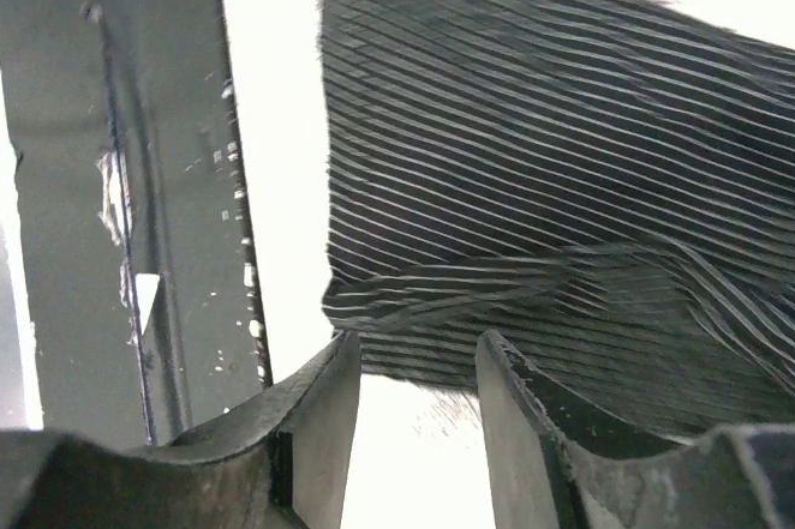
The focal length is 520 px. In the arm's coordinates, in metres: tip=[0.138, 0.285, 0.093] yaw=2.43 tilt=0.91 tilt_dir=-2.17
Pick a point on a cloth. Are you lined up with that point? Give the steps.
Cloth: at (629, 182)
Spot straight below the gripper: (448, 323)
Error right in the image ≈ 0.078 m
Error up in the image ≈ 0.059 m
Image right, in the arm's axes = (cos(yaw), sin(yaw)) = (cos(2.43), sin(2.43)) = (-0.757, 0.653)
Image up, in the arm's axes = (-sin(yaw), cos(yaw)) = (-0.653, -0.757)
Move = error right × image right + error up × image up = 0.078 × (-0.757, 0.653) + 0.059 × (-0.653, -0.757) = (-0.098, 0.006) m
New position = tip + move = (0.138, 0.285) + (-0.098, 0.006) = (0.040, 0.291) m
Length of the move = √((-0.098)² + 0.006²) = 0.098 m
Lined up (within 0.02 m)? 0.098 ≥ 0.02, so no
